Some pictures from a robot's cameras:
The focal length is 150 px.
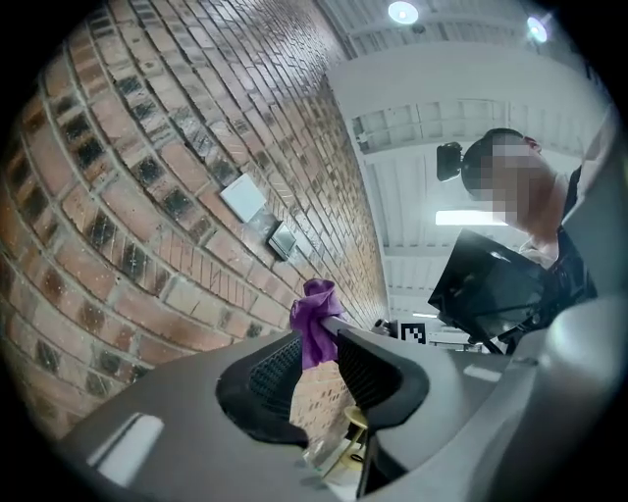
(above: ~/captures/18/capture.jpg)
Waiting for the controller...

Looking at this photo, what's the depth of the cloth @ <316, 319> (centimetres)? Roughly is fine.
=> The z-distance from the camera to the cloth @ <316, 319> is 24 cm.
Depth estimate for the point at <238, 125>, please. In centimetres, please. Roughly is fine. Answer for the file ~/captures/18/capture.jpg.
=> The point at <238, 125> sits 28 cm from the camera.
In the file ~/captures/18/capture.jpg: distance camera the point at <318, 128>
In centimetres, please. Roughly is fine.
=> Measured from the camera, the point at <318, 128> is 59 cm away.
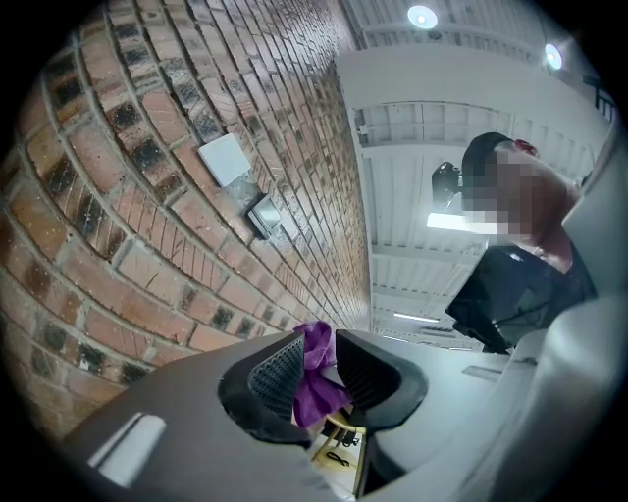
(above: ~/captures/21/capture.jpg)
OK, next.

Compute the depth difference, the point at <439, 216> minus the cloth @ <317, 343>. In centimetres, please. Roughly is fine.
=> How much farther the point at <439, 216> is than the cloth @ <317, 343> from the camera: 99 cm.
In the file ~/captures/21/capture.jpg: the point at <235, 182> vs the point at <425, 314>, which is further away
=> Comparing the point at <425, 314> and the point at <235, 182>, the more distant object is the point at <425, 314>.
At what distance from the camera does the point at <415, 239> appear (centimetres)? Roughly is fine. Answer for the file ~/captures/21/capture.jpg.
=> The camera is separated from the point at <415, 239> by 191 cm.
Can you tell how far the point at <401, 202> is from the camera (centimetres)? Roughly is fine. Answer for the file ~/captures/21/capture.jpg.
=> The point at <401, 202> lies at roughly 158 cm from the camera.
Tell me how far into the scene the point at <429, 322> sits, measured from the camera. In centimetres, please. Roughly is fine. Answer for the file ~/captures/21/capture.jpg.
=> Along the camera's viewing axis, the point at <429, 322> is 314 cm out.
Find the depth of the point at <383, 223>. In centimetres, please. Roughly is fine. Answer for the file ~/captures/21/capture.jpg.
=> The distance from the camera to the point at <383, 223> is 193 cm.
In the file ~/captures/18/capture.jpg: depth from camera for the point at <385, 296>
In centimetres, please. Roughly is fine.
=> In camera coordinates, the point at <385, 296> has a depth of 246 cm.
